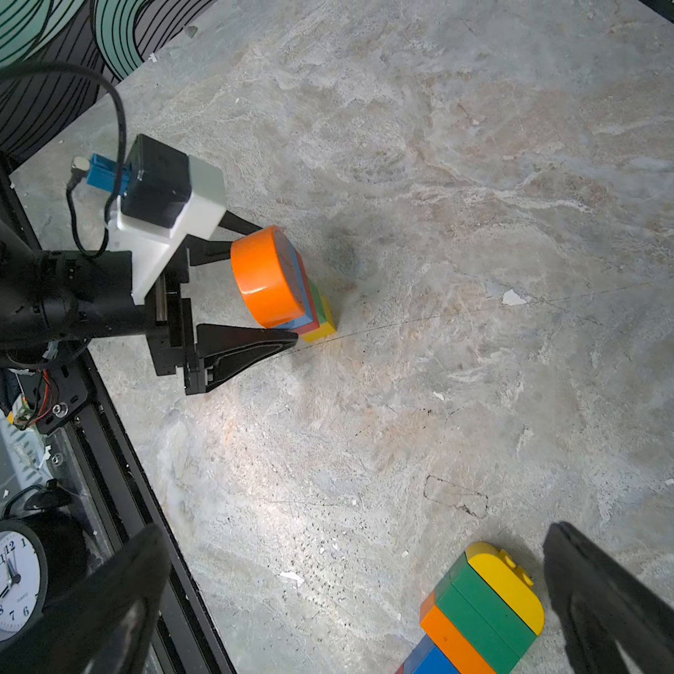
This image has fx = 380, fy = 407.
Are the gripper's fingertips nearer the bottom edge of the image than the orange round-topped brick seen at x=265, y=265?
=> Yes
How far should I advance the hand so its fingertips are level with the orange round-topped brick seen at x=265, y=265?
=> Approx. 18.2 cm
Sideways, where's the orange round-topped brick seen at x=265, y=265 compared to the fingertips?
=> Left: 5.7 cm
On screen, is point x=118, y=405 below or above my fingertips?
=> Above
